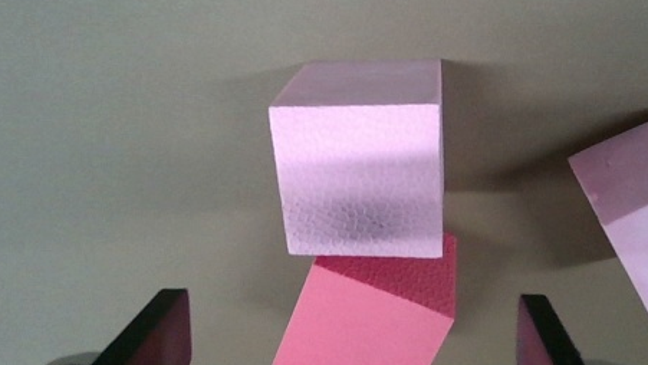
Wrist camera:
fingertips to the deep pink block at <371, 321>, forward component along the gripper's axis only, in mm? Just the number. 57
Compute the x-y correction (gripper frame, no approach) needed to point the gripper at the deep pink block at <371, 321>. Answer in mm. right 3, down 27
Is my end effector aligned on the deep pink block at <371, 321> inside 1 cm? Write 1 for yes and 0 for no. 0
